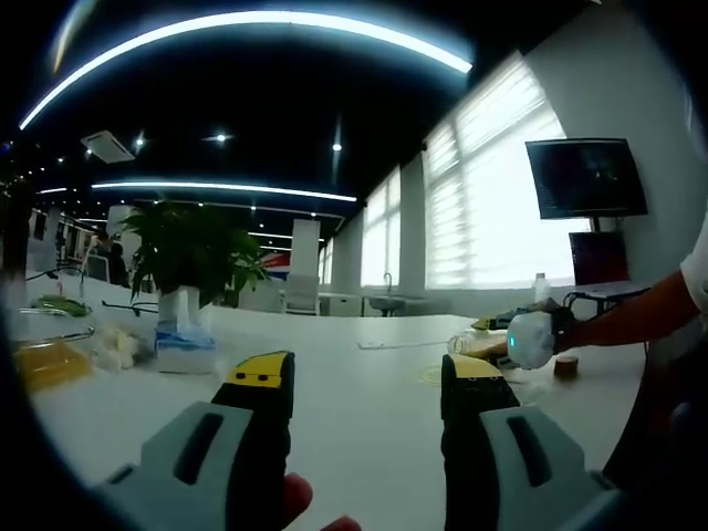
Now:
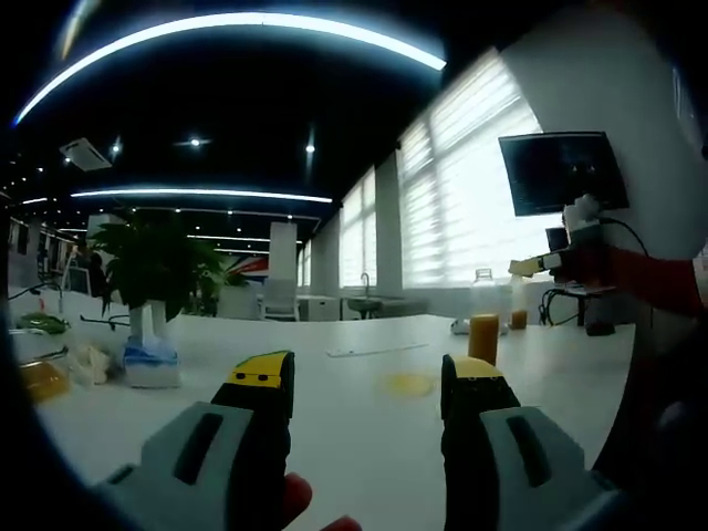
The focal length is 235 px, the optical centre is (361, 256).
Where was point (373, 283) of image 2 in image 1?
[395, 283]
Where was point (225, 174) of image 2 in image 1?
[249, 170]
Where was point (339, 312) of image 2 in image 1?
[360, 310]
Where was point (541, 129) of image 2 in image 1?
[565, 135]
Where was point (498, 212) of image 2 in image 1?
[523, 215]
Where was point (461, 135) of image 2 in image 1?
[487, 138]
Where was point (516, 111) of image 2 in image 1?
[540, 115]
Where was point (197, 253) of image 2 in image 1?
[234, 241]
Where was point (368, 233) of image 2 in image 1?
[392, 234]
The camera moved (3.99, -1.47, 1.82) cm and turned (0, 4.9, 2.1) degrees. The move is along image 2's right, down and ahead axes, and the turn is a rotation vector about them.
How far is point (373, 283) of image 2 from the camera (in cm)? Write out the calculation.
Same point in image 1: (395, 283)
Lens distortion: small
Corrected for the turn = (395, 283) rotated by (0, -4.9, -2.1) degrees = (376, 282)
Shift in x = 376 - 373 = 3 px, too small to triangulate
Depth by eye: about 323.8 cm
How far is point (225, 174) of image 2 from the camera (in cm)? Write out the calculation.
Same point in image 1: (249, 170)
Lens distortion: too large to triangulate
Depth by eye: about 321.7 cm
